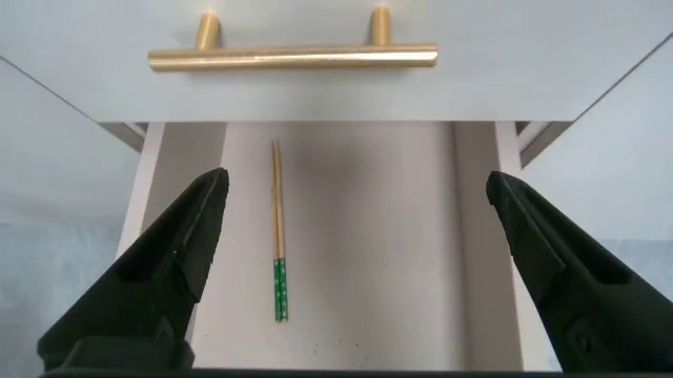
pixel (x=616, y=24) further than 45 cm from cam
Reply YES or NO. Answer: NO
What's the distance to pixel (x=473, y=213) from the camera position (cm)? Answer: I'd estimate 37.1 cm.
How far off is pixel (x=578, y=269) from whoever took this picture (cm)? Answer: Roughly 7.9 cm from the viewpoint.
